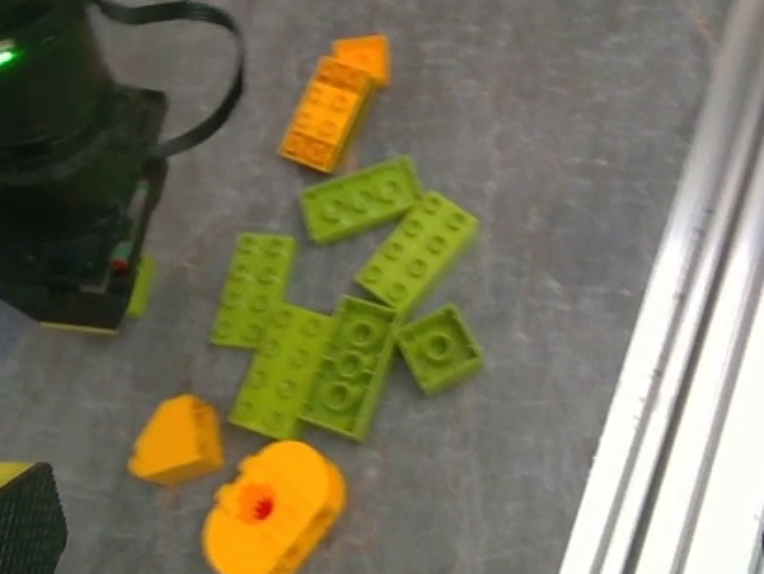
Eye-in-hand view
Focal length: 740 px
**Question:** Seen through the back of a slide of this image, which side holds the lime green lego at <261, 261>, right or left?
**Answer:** right

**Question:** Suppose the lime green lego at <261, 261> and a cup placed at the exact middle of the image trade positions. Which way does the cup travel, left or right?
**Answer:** left

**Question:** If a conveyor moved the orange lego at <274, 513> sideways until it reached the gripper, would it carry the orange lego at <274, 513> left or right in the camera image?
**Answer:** right

